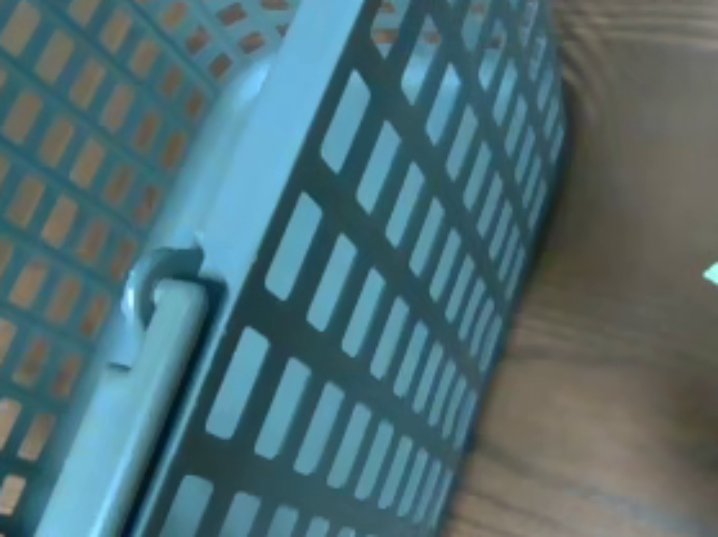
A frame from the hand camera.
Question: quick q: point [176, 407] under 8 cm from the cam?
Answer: nope

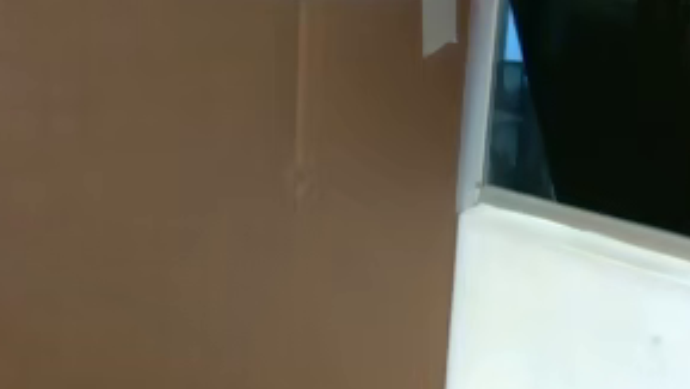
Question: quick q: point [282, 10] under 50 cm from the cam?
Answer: nope

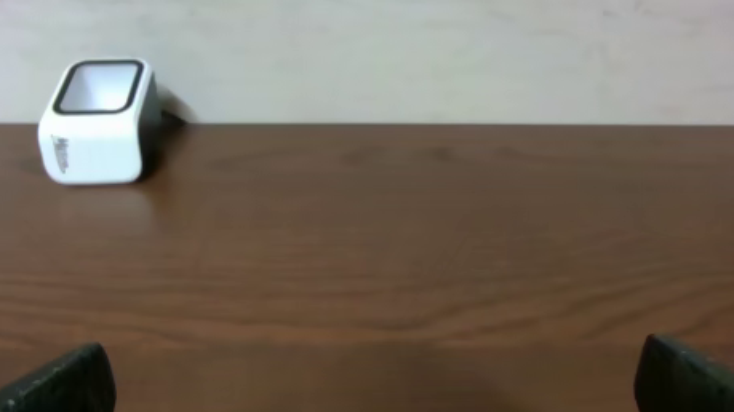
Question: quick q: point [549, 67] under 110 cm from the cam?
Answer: yep

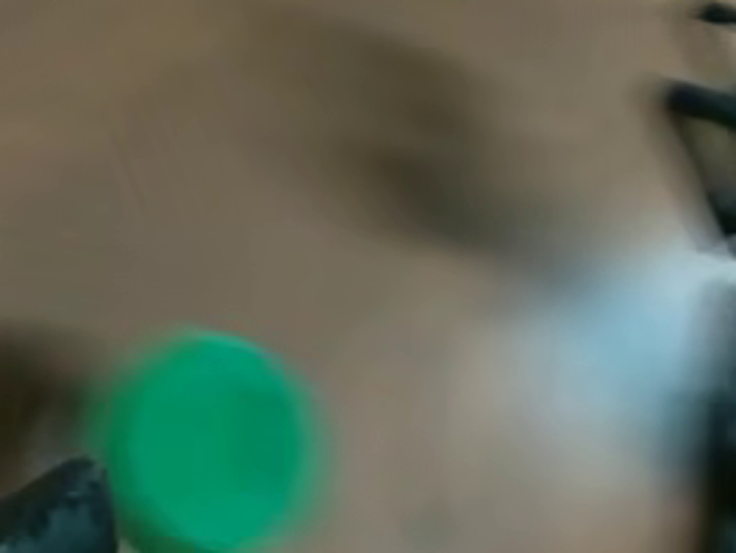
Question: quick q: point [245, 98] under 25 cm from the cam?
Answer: nope

